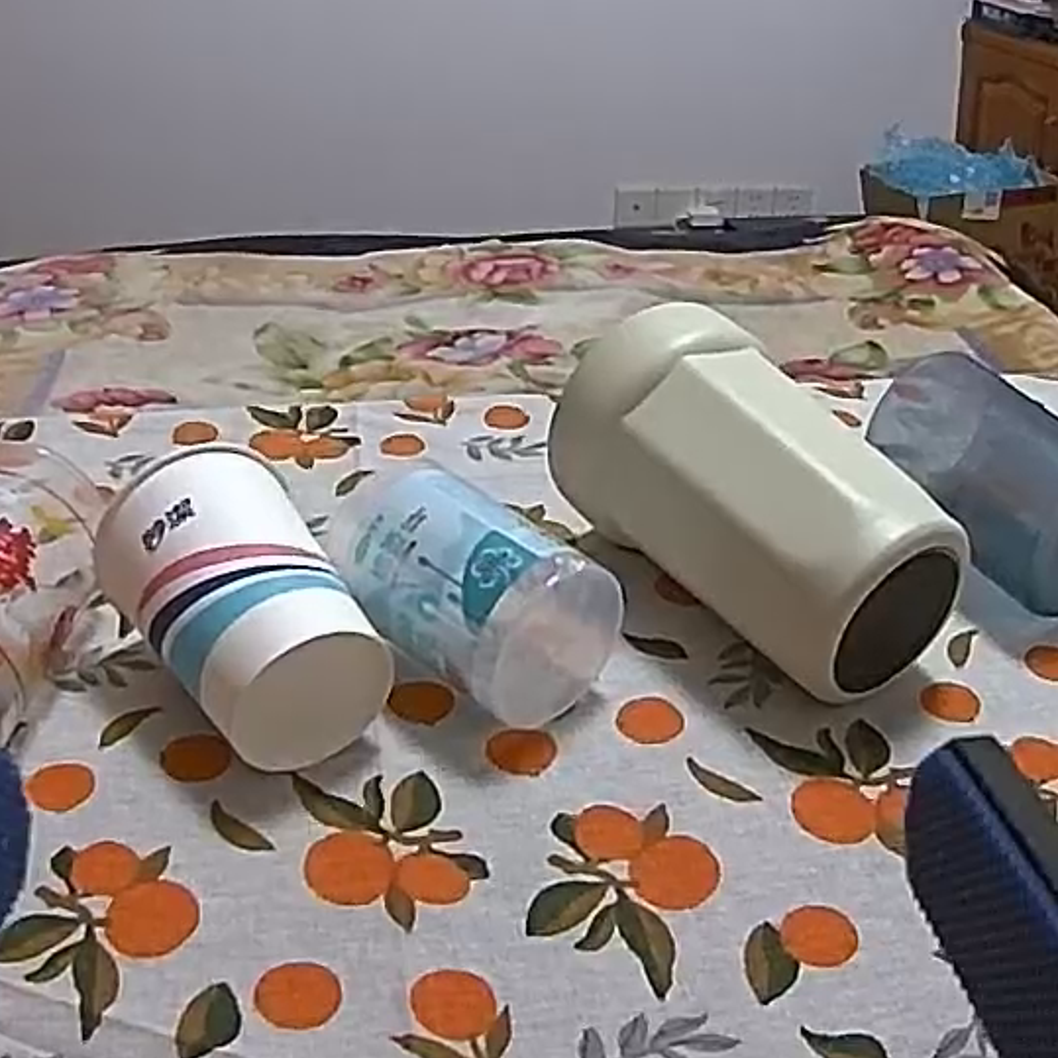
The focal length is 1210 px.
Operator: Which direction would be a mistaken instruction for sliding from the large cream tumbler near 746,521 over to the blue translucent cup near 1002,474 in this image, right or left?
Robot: left
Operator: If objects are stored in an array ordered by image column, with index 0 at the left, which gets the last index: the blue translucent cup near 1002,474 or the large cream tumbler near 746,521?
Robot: the blue translucent cup
